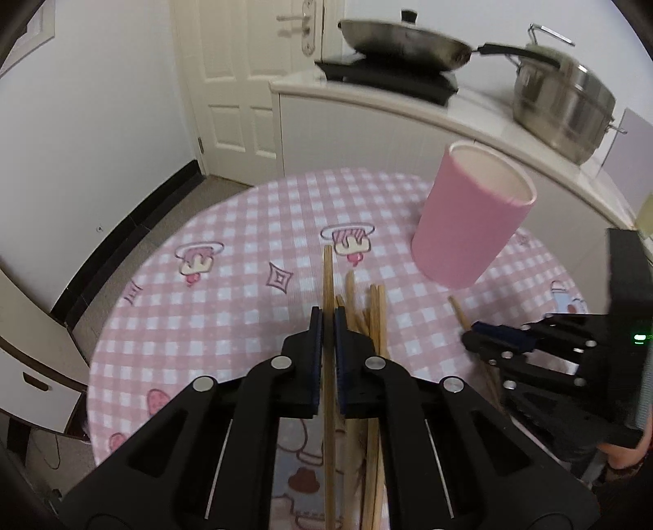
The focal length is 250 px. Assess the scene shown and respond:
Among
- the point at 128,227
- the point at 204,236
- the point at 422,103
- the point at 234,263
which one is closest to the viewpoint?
the point at 234,263

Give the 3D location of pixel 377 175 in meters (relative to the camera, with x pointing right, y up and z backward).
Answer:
(0.064, 0.101, -0.321)

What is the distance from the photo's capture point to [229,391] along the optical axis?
0.227 feet

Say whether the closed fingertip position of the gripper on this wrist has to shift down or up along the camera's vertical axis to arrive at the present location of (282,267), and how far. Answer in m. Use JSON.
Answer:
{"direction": "up", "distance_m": 0.021}

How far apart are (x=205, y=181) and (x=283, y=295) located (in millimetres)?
1583

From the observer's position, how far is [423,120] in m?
0.36

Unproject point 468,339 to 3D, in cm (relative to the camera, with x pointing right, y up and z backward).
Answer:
(11.2, -7.1, -17.2)

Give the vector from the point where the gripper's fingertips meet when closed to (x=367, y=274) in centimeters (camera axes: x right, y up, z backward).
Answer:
(3.4, 1.5, -9.2)

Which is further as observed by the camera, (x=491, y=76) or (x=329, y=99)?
(x=491, y=76)

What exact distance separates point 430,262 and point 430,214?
44mm

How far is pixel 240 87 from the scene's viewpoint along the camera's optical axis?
96.1 cm

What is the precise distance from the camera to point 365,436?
136 mm

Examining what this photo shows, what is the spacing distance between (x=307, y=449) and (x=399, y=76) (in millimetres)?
527

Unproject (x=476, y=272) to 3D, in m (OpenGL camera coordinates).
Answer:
(0.130, -0.018, -0.195)

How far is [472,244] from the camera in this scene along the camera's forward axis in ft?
0.56

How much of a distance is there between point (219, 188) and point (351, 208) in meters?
1.40

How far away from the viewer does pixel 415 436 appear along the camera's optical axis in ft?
0.15

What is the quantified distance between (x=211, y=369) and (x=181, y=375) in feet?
0.09

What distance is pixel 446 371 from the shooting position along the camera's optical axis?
0.17 metres

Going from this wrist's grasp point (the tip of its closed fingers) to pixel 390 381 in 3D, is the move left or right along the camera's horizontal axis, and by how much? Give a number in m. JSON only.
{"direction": "right", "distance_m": 0.019}

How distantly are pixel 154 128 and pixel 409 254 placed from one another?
1.51 metres

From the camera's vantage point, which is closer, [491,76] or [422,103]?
[422,103]

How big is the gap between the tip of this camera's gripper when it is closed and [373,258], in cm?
11.5

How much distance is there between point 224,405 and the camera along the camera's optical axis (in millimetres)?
63

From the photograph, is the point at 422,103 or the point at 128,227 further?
the point at 128,227

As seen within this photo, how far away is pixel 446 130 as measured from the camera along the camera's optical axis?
0.35 meters

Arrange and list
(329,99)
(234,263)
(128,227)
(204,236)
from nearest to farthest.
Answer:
(234,263), (204,236), (329,99), (128,227)
